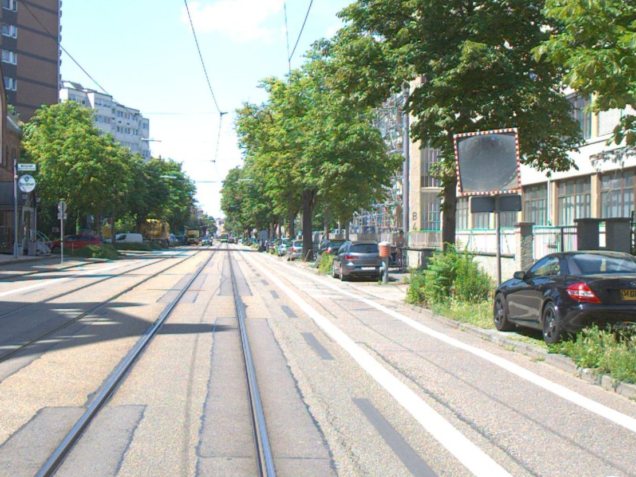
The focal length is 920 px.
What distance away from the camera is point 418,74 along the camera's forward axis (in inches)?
817

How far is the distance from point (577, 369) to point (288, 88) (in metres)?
47.1

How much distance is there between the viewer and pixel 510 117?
2089cm

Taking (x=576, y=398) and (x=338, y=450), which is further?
(x=576, y=398)

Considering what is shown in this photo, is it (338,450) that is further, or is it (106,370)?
(106,370)

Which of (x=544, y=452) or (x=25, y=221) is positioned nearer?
(x=544, y=452)

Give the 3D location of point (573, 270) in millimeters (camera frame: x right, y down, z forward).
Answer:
(3517, 421, 13068)

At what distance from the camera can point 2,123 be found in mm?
58031

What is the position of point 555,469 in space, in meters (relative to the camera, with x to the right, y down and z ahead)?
(1.61, 1.50, 6.45)

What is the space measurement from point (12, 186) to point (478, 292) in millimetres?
42466

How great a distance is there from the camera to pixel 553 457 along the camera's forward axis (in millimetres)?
6827

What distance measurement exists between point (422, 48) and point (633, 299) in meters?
9.67

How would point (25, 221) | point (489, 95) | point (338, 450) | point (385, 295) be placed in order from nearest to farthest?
point (338, 450) → point (489, 95) → point (385, 295) → point (25, 221)

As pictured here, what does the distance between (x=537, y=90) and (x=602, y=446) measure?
14.5 meters

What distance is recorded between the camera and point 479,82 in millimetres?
20689

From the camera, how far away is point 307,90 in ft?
160

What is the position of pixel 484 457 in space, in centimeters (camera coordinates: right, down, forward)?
(118, 148, 668)

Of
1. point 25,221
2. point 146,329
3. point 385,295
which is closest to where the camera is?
point 146,329

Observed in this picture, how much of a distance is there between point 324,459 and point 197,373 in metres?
4.09

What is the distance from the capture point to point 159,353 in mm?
11983

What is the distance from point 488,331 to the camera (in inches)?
604

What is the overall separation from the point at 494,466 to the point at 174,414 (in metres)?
2.88

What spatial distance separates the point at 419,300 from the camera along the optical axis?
2122 centimetres
